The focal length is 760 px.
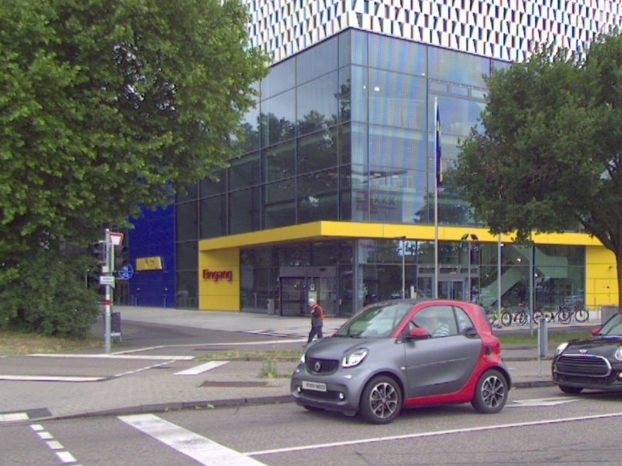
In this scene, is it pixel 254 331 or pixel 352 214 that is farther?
pixel 352 214

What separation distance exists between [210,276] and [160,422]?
4733 cm

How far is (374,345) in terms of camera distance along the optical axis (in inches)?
368

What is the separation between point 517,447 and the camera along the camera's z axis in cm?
743

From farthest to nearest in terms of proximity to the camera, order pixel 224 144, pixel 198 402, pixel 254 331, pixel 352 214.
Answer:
pixel 352 214 > pixel 254 331 > pixel 224 144 > pixel 198 402

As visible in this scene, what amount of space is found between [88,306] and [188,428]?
768 inches

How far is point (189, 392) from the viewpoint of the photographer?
11.2m

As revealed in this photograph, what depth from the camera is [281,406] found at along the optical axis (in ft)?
33.9

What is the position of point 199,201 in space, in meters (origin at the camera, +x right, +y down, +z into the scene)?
(-11.19, -2.97, 76.00)

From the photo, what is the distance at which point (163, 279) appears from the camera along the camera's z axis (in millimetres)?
62790

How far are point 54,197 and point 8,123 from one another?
2877mm

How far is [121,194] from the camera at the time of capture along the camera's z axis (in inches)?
1027

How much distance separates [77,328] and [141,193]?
17.4ft

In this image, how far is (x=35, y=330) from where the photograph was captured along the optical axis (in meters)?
25.2

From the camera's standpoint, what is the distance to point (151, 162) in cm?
2690

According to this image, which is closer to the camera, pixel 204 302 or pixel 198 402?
pixel 198 402

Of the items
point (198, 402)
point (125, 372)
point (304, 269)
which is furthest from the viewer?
point (304, 269)

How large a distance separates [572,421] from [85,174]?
1950 centimetres

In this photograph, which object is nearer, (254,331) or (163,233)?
(254,331)

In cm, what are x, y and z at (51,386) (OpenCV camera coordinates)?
(-454, 258, 1300)

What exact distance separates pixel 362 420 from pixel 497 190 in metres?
22.7

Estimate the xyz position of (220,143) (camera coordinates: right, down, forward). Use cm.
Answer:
(-327, -302, 2738)

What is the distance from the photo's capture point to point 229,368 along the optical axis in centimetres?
1672
